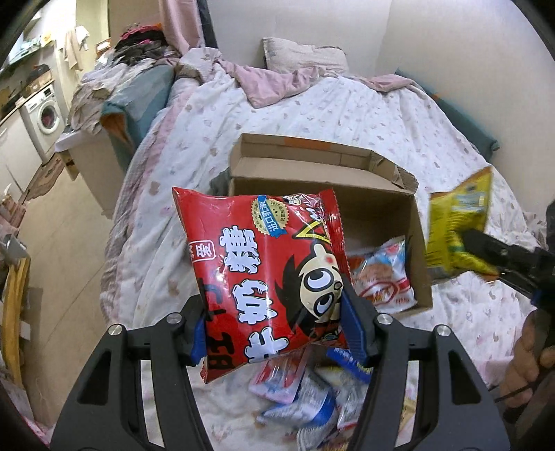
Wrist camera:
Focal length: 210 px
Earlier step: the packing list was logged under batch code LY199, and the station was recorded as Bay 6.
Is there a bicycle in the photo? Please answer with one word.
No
Tell me the distance between the red candy bag at pixel (264,264) and the open cardboard box at pixel (382,205). Tell me briefly.
Roughly 288 mm.
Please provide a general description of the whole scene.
The photo shows a bed with a patterned cover, on which an open cardboard box and several colourful packets have been placed. Black grippers are in the foreground, one holding a large red packet and another, at the right, holding a yellow one. Behind the bed are a pillow and pale walls, and a further area with a household appliance can be seen at the left.
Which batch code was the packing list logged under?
Batch code LY199
How far does the camera sit from the pillow at pixel (305,56)? Tell me briefly.
1114 mm, roughly.
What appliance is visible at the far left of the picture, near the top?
It is a white front-loading washing machine.
